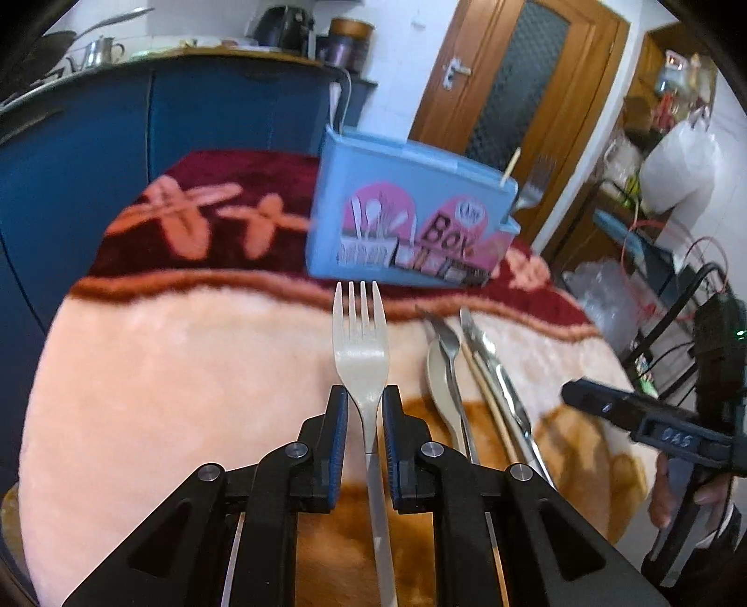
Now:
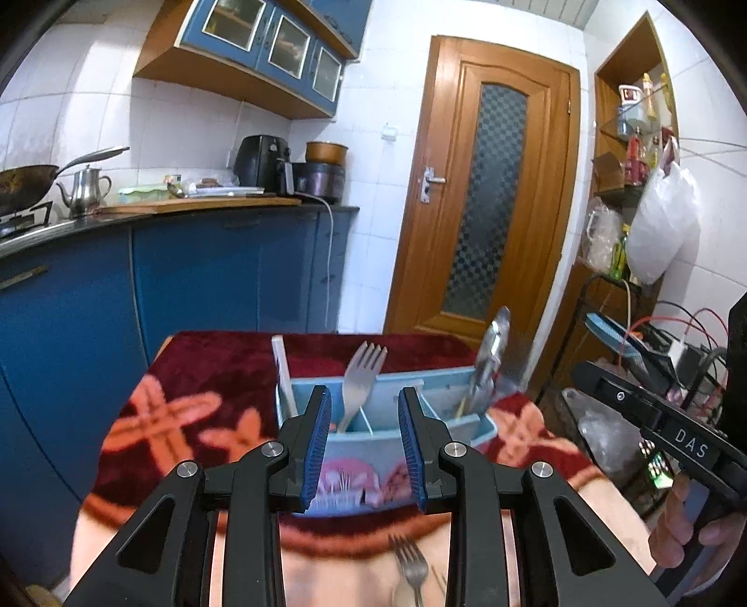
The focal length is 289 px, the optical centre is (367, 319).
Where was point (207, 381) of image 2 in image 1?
[227, 176]
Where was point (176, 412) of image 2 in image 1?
[192, 197]
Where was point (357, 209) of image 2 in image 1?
[376, 85]
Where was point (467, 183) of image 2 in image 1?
[493, 80]
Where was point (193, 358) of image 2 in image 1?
[213, 164]
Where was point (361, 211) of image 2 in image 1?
[378, 87]
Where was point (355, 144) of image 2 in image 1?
[382, 25]
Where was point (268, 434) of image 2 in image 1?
[292, 211]
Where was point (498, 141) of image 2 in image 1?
[531, 52]
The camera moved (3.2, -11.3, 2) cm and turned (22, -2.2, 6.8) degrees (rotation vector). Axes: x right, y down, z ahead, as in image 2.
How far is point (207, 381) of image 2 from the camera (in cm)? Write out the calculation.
In image 1: (227, 176)
Lens distortion: too large to triangulate
Depth by eye ≈ 33.2 cm
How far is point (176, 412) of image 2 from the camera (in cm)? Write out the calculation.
In image 1: (192, 197)
Lens distortion: too large to triangulate
Depth by eye ≈ 26.7 cm
